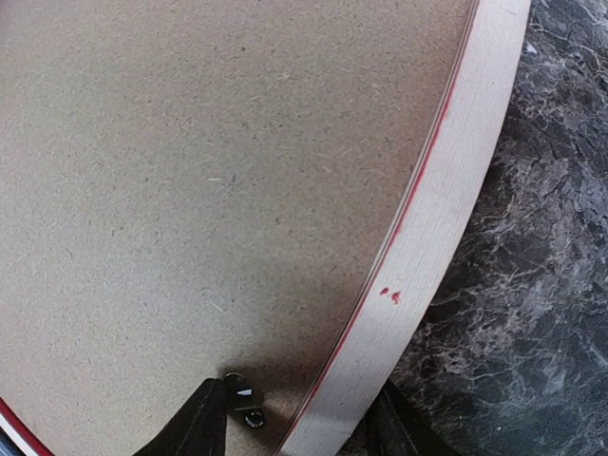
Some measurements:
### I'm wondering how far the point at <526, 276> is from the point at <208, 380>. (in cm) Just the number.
10.4

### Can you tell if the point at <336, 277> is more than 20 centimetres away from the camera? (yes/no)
No.

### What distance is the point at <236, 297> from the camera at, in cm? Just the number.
9.7

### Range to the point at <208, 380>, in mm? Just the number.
86

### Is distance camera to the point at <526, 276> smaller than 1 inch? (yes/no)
No.

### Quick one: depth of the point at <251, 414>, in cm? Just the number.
9.7

